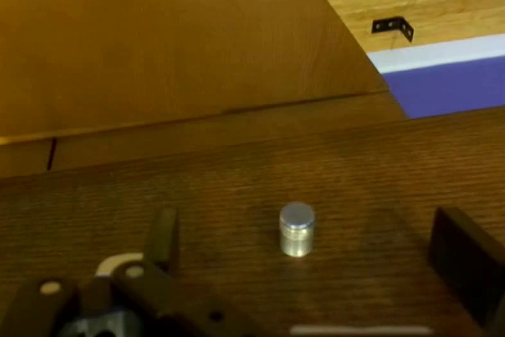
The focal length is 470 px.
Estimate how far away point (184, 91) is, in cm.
53.5
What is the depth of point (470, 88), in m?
1.417
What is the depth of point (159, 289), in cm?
10.8
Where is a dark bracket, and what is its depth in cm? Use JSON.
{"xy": [393, 24], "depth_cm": 134.9}
